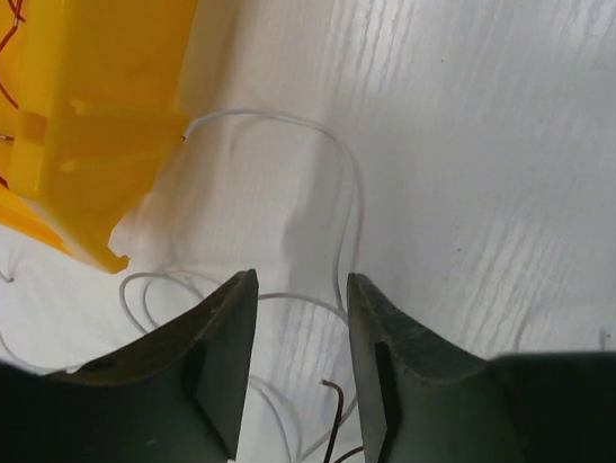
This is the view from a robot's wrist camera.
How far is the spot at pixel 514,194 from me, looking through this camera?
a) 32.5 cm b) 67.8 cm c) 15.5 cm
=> c
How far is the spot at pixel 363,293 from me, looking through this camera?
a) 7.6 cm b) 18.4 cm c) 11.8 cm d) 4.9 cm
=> c
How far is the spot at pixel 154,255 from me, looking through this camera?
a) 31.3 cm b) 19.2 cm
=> b
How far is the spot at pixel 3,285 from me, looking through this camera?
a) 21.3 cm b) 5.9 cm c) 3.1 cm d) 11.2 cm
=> a
